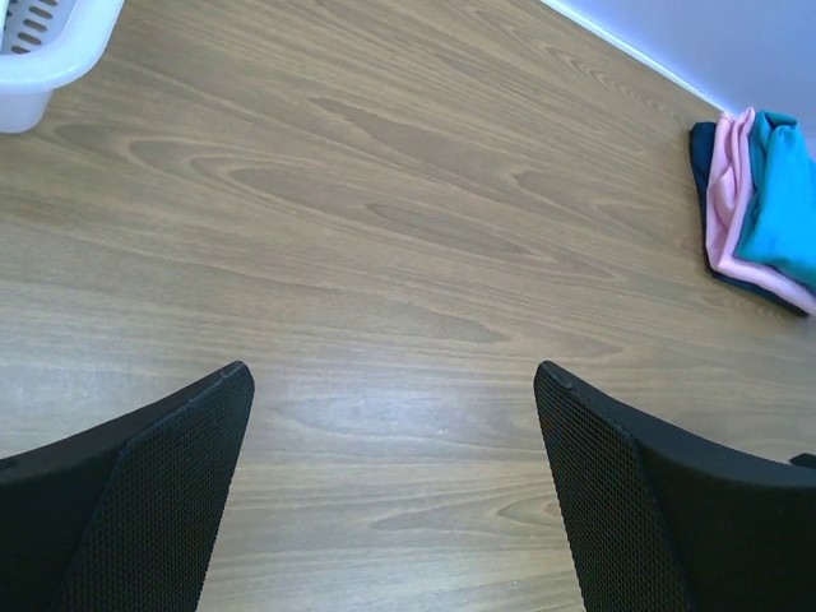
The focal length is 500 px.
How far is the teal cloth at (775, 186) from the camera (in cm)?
56.9
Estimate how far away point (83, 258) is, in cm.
26.3
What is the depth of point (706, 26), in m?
0.60
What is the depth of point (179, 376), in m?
0.27
